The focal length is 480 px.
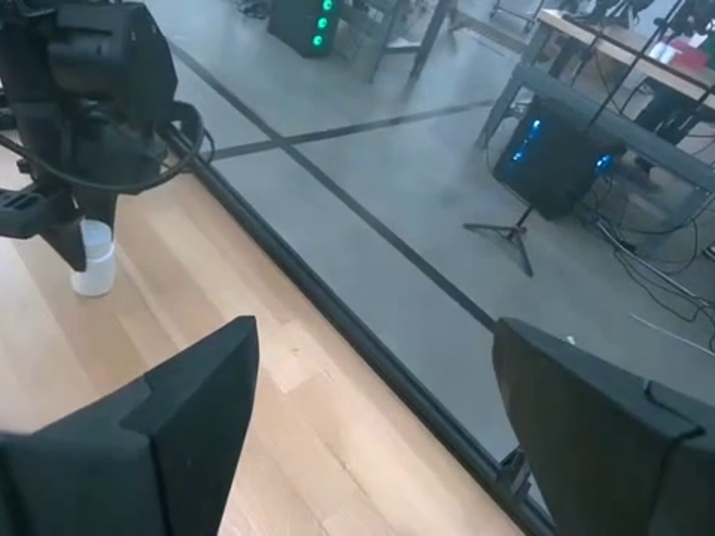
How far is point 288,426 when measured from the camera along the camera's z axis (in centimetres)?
43.8

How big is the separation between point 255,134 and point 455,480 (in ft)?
7.253

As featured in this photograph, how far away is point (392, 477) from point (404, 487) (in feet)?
0.044

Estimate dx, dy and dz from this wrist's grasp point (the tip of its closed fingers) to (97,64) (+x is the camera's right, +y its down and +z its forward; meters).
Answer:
(-0.174, -0.152, 0.195)

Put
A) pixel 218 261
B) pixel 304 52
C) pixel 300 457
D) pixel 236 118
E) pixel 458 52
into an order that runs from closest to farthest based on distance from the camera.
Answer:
pixel 300 457, pixel 218 261, pixel 236 118, pixel 304 52, pixel 458 52

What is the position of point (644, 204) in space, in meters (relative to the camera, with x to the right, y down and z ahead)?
(1.712, -0.380, 3.004)

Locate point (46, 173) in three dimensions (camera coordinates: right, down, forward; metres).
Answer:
(-0.247, -0.075, 0.364)

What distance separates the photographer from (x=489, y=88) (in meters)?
4.009

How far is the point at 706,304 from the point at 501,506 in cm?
273.6

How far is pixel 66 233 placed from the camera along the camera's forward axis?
394 mm

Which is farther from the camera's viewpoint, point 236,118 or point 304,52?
point 304,52

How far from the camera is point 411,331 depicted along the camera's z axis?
1.787 meters

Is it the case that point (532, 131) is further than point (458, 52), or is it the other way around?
point (458, 52)

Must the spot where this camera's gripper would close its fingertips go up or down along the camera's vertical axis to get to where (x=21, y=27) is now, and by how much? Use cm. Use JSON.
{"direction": "up", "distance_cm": 17.8}

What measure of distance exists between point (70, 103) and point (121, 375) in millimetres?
232

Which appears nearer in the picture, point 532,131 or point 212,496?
point 212,496

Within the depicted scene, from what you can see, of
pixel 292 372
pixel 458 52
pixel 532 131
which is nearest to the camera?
pixel 292 372

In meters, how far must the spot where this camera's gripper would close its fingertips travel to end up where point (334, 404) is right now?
0.380

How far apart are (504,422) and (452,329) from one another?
1.256 feet

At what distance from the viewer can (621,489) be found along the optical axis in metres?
0.069

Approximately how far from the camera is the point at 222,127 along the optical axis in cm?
235.4

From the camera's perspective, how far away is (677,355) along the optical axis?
222.6 centimetres

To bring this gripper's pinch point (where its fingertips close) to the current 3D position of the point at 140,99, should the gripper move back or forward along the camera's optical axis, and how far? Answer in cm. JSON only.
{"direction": "forward", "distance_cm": 22.5}

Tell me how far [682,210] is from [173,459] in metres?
3.233

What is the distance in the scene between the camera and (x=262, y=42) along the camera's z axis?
129.47 inches

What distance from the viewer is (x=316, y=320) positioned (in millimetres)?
541

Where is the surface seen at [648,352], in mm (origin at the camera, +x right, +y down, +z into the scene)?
(1255, 365, 2170)
